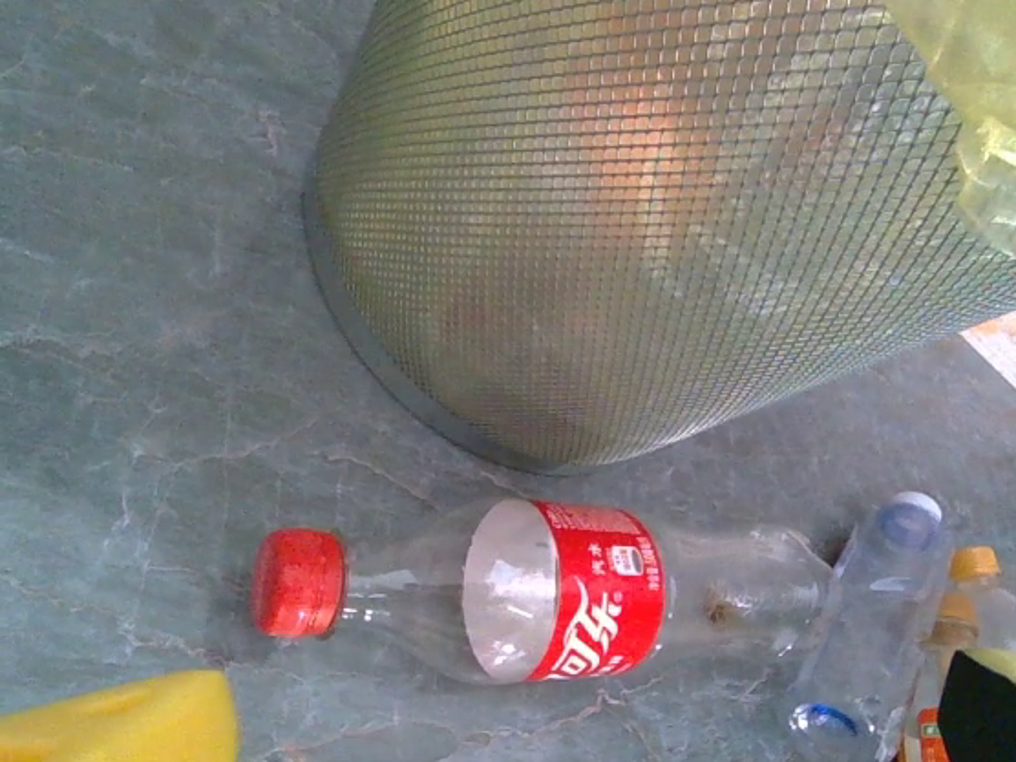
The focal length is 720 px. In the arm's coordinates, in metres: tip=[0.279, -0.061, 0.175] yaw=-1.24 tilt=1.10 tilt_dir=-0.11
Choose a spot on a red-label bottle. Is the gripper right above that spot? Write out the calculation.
Red-label bottle: at (549, 591)
Where the gripper would land: (232, 752)
Error right in the image ~ 0.068 m
Error up in the image ~ 0.045 m
Image right, in the arm's axes = (cos(yaw), sin(yaw)) = (cos(-1.24), sin(-1.24)) = (0.325, -0.946)
Image up, in the arm's axes = (-sin(yaw), cos(yaw)) = (0.946, 0.325)
Move = error right * image right + error up * image up = 0.068 * (0.325, -0.946) + 0.045 * (0.946, 0.325) = (0.065, -0.050) m
Target = tip + move = (0.279, -0.061) + (0.065, -0.050) = (0.344, -0.111) m
Length of the move = sqrt(0.065**2 + (-0.050)**2) = 0.082 m
Lined up (within 0.02 m)? 0.082 >= 0.02, so no
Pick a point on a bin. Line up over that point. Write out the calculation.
Bin: at (695, 203)
Where the gripper would land: (232, 752)
Error right in the image ~ 0.039 m
Error up in the image ~ 0.113 m
Image right, in the arm's axes = (cos(yaw), sin(yaw)) = (cos(-1.24), sin(-1.24)) = (0.325, -0.946)
Image up, in the arm's axes = (-sin(yaw), cos(yaw)) = (0.946, 0.325)
Move = error right * image right + error up * image up = 0.039 * (0.325, -0.946) + 0.113 * (0.946, 0.325) = (0.120, 0.000) m
Target = tip + move = (0.279, -0.061) + (0.120, 0.000) = (0.399, -0.061) m
Length of the move = sqrt(0.120**2 + 0.000**2) = 0.120 m
Already lined up (within 0.02 m)? 0.120 >= 0.02, so no
